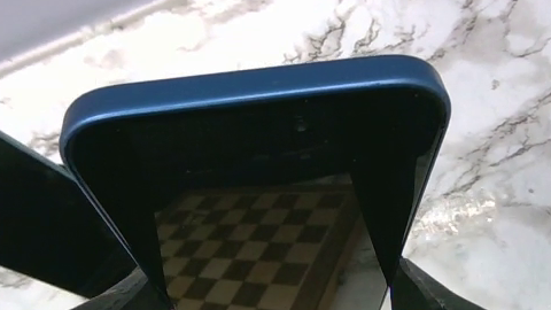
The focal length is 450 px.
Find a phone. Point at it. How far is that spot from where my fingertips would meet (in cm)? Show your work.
Where the fingertips would meet: pixel (281, 270), depth ~ 14.9 cm
Phone: pixel (260, 191), depth ~ 9.6 cm
Forward = object depth - fingertip depth = 9.6 - 14.9 = -5.3 cm
Right of the fingertips ~ -0.3 cm
Down from the fingertips ~ -2.4 cm
Distance = sqrt(forward**2 + right**2 + down**2) = sqrt((-5.3)**2 + (-0.3)**2 + (-2.4)**2) = 5.8 cm
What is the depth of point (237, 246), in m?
0.12
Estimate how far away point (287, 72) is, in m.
0.08
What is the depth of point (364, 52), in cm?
35.9
